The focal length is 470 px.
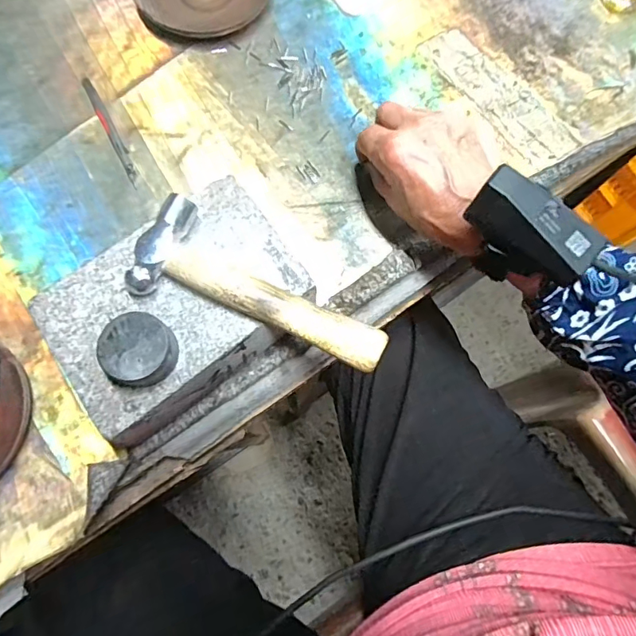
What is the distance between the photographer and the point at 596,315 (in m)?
0.274

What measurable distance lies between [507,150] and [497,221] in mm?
165

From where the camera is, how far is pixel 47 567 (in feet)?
1.020

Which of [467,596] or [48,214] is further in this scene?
[48,214]

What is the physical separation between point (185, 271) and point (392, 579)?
272mm

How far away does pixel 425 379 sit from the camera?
394mm

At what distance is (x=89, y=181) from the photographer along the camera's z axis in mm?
358

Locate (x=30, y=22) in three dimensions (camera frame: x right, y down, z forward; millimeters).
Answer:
(-248, -255, 401)

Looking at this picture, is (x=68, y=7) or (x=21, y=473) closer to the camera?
(x=21, y=473)

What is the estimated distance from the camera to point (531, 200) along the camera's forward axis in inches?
9.57

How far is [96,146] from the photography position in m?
0.369

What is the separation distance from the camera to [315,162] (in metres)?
0.373

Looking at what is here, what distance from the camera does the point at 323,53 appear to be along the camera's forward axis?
0.398m

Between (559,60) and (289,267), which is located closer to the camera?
(289,267)

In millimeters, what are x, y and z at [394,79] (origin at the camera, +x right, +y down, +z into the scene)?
(64, -202, 395)

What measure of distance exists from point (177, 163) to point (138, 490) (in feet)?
0.798

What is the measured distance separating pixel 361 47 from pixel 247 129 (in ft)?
0.416

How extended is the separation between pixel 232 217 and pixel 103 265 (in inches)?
3.23

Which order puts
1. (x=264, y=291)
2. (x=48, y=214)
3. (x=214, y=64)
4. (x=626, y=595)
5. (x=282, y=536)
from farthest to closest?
(x=282, y=536) > (x=214, y=64) > (x=48, y=214) > (x=626, y=595) > (x=264, y=291)

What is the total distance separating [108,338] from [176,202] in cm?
8.8

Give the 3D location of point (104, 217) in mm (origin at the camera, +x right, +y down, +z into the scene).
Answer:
(-160, -76, 351)

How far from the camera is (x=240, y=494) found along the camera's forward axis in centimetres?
81.9

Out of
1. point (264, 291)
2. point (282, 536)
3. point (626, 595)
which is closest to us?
point (264, 291)
